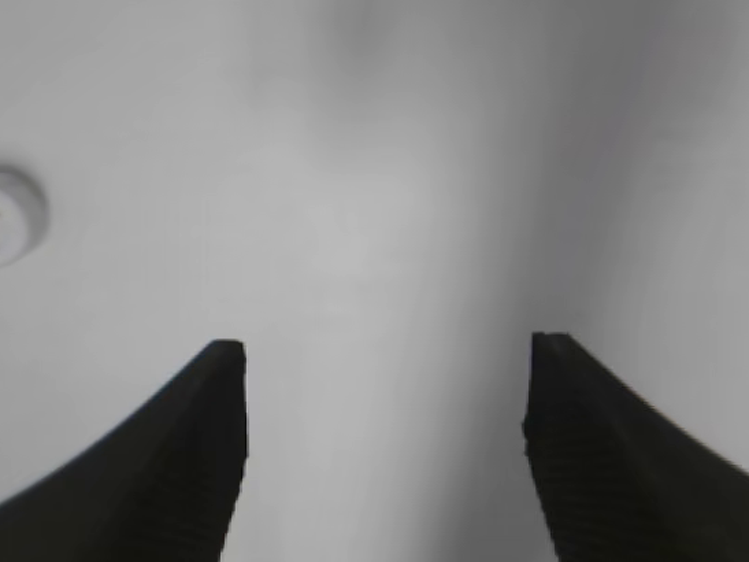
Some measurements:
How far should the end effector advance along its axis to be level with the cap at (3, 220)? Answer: 109 mm
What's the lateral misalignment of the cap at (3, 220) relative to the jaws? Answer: left: 124 mm
